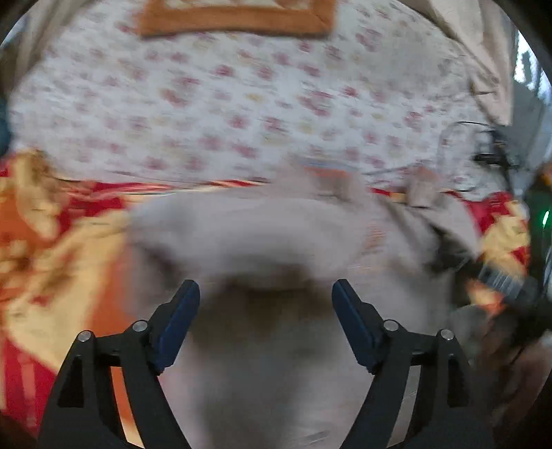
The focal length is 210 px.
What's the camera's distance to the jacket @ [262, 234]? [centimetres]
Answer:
about 27.7cm
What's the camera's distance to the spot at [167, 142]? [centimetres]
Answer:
about 32.7cm
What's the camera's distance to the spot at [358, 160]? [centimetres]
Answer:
about 38.5cm
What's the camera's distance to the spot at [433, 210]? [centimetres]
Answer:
about 33.3cm
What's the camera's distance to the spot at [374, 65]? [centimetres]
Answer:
about 33.4cm
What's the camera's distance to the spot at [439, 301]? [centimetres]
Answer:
about 21.3cm
